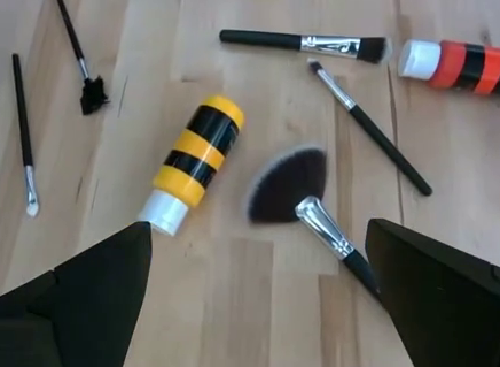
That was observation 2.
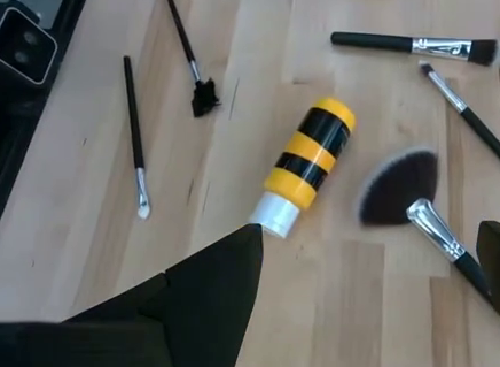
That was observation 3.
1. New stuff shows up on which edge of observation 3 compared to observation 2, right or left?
left
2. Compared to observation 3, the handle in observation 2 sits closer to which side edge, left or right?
left
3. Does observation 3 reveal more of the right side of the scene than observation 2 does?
no
